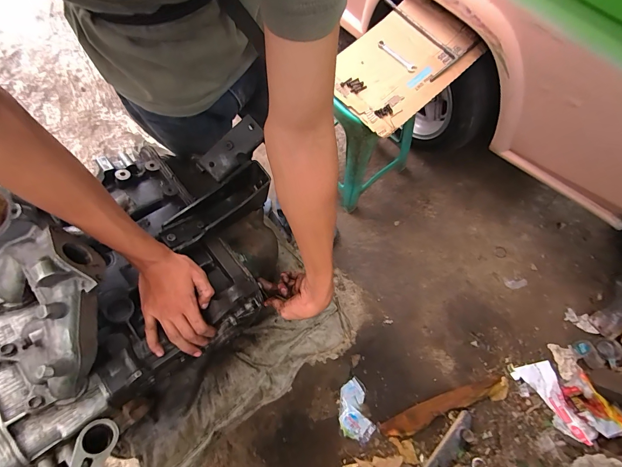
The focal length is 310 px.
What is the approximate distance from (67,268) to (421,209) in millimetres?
1170

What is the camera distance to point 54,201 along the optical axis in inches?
13.65

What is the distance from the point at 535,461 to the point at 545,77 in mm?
1056

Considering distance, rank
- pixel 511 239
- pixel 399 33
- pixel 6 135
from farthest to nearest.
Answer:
pixel 511 239
pixel 399 33
pixel 6 135

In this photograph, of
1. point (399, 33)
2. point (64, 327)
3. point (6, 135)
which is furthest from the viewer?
point (399, 33)

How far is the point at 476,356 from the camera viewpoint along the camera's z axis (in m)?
1.076

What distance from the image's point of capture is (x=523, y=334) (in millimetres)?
1097

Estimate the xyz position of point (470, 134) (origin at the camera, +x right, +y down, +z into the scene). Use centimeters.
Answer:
(53.1, -32.8, 102.7)

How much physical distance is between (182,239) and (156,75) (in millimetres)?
239

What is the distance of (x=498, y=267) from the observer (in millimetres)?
1170

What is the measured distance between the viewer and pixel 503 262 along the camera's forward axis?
3.865 feet

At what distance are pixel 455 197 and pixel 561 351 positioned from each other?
2.129ft

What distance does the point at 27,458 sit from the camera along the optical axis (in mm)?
337

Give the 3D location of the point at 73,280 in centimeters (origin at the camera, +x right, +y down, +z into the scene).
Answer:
(-27.5, 5.4, 35.5)

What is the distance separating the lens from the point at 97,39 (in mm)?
394

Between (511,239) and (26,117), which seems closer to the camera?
(26,117)

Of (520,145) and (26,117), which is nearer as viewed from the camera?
(26,117)

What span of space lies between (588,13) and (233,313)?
3.025ft

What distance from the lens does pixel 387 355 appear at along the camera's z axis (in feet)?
3.577

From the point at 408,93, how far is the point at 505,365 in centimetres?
95.7

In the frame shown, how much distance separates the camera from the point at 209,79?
0.465m

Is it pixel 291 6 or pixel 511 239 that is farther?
pixel 511 239

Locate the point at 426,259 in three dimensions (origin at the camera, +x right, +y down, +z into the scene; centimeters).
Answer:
(44.4, 9.9, 118.0)
